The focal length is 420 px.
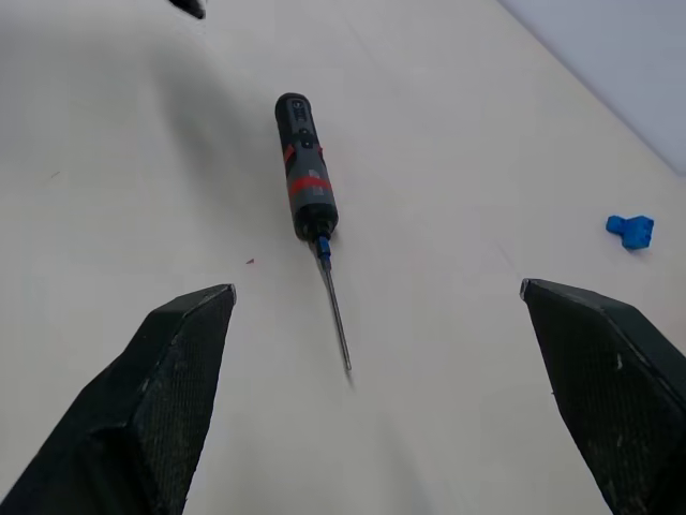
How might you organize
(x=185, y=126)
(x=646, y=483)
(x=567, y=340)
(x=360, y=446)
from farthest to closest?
(x=185, y=126) > (x=360, y=446) > (x=567, y=340) > (x=646, y=483)

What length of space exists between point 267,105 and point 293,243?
15.5 cm

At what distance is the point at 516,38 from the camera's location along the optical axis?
709 mm

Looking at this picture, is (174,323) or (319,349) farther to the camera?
(319,349)

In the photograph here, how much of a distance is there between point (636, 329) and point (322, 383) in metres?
0.198

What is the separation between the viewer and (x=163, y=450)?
0.064 meters

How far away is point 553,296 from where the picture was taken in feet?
0.289

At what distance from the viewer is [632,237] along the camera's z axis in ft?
1.410

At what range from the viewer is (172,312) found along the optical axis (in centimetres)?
7.6

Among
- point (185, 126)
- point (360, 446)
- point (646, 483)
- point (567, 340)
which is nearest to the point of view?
point (646, 483)

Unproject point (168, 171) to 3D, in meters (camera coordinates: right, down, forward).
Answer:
(-0.123, -0.062, 0.302)

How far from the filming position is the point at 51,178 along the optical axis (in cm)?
27.1

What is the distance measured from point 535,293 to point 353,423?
171mm

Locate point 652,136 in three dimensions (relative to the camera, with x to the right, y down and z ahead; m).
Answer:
(0.437, -0.169, 0.588)

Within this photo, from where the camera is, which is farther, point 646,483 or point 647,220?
point 647,220

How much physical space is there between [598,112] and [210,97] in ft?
1.860

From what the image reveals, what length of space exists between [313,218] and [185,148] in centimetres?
11.6

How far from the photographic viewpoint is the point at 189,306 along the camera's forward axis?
0.262ft

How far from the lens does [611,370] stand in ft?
0.226

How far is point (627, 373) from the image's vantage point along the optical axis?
65mm

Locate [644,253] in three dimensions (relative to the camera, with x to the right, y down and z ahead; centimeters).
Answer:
(31.8, -0.4, 43.8)

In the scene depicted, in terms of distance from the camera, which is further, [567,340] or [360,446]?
[360,446]
